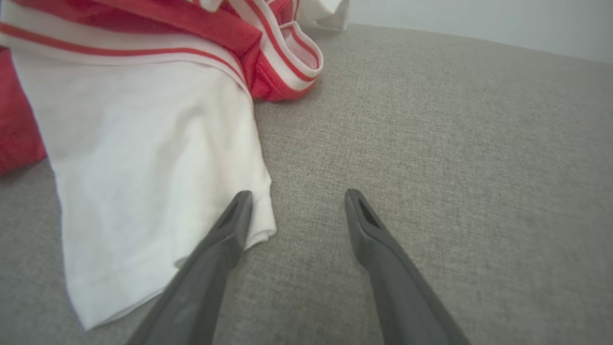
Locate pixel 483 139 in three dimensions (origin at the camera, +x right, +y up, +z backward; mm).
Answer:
(98, 29, -128)

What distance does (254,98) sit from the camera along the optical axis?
150 mm

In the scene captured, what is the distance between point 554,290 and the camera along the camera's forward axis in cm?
8.3

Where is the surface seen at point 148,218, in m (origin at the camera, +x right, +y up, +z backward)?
(-0.065, -0.011, -0.094)

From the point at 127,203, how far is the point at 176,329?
0.215 ft

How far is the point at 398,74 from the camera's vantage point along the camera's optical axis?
17.0cm

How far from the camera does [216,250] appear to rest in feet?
0.247

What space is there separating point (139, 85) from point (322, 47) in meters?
0.150

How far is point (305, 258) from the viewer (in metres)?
0.094

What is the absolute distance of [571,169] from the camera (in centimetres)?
11.5

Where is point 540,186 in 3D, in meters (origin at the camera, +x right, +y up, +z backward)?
(0.112, 0.002, -0.109)

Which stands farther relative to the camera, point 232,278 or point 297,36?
point 297,36

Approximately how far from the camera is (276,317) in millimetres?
84

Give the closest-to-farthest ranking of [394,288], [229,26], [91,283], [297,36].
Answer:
[394,288], [91,283], [229,26], [297,36]

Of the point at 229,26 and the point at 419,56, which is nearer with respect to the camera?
the point at 229,26

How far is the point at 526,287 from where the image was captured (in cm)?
8.5

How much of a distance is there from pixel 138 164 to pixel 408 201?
118 millimetres

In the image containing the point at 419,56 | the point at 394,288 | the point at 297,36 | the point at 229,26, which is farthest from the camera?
the point at 419,56

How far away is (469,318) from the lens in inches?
3.16

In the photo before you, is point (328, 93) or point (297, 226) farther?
point (328, 93)

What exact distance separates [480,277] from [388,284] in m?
0.046

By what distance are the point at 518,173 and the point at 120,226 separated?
184 mm

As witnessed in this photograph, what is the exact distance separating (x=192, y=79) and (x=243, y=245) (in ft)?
0.267
